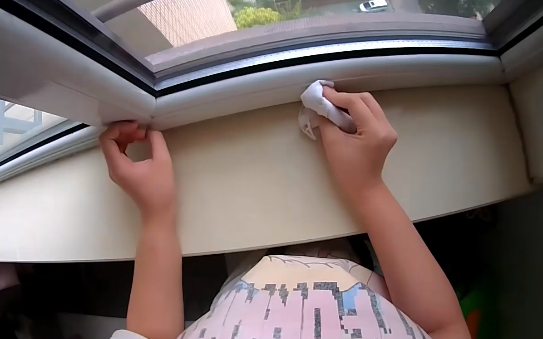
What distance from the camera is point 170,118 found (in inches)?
12.34

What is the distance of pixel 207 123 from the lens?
38.2 cm

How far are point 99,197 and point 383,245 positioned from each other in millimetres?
412

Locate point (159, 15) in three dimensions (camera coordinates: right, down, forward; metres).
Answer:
(-1.036, -1.507, 2.230)

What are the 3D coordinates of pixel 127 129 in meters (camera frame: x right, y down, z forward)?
(-0.165, -0.050, 0.291)

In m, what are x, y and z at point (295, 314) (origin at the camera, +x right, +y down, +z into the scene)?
(0.023, 0.125, 0.219)

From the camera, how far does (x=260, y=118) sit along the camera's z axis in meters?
0.380

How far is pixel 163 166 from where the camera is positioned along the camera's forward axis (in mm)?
307

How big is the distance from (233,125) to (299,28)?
0.159 m

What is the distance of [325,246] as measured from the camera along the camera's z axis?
0.431 metres

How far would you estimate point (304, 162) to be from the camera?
36.6cm

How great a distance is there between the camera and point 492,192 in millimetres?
355

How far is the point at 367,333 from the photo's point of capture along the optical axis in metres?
0.188

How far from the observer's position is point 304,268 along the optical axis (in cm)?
29.5

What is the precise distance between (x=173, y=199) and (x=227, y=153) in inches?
3.84
